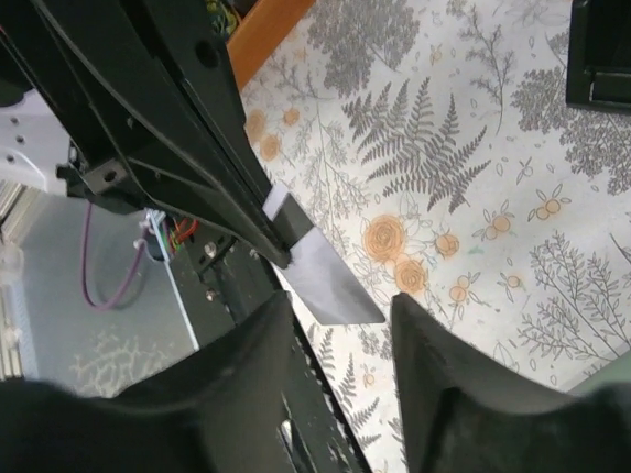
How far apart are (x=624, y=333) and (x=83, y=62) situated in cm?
31.5

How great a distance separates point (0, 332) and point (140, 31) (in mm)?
884

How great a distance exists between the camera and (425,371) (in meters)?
0.084

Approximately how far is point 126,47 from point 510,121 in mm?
281

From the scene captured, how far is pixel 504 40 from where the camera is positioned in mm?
359

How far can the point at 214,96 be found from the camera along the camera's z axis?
0.566ft

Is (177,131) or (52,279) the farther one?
(52,279)

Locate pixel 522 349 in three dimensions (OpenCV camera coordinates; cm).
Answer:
(14.2, 7.7, 31.6)

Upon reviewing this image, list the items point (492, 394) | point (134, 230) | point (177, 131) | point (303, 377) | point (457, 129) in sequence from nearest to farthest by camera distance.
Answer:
point (492, 394) → point (177, 131) → point (457, 129) → point (303, 377) → point (134, 230)

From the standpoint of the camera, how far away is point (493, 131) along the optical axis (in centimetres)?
35.3

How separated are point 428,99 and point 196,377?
36.1 cm

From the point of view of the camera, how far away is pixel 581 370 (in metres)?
0.292

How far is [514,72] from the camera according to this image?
350 mm

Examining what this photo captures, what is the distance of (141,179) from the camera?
207 millimetres

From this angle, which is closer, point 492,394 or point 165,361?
point 492,394

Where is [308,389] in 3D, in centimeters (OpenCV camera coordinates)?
(-0.5, 13.6, 42.0)

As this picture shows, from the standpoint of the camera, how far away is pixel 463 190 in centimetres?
36.1

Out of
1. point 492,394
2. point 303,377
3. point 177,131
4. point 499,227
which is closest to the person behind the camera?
point 492,394

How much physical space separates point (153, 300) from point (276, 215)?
1.486 ft

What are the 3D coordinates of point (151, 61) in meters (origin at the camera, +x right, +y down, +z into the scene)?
(-0.055, -0.059, 0.163)

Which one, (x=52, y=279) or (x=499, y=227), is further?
(x=52, y=279)

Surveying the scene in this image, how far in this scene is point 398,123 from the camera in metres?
0.409

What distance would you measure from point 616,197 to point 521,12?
16.2 centimetres
